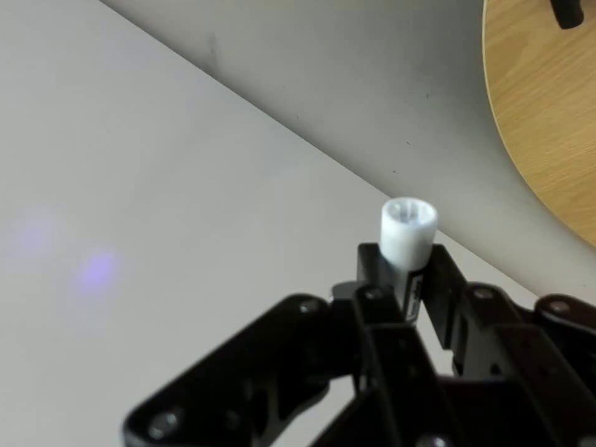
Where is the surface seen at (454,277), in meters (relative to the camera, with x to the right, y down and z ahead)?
(0.048, 0.017, 0.138)

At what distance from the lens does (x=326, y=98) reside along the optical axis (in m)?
0.539

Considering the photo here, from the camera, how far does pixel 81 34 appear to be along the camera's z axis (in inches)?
16.57

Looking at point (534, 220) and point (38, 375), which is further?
point (534, 220)

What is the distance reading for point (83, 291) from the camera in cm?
33.9

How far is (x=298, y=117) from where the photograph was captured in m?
0.519

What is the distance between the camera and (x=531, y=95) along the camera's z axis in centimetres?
46.1

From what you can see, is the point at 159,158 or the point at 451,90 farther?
the point at 451,90

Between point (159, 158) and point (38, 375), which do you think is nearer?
point (38, 375)

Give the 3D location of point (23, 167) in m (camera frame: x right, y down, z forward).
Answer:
(-0.209, -0.043, 0.358)

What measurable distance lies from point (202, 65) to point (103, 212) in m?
0.214

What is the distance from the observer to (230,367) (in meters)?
0.097

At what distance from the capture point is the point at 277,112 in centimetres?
51.2

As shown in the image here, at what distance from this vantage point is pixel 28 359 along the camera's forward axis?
1.016 feet

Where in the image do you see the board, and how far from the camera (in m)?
(121, 162), 0.389 m

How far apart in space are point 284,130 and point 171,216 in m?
0.150

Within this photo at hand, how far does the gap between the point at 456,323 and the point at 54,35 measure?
429 mm

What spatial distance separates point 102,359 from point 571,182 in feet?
1.685
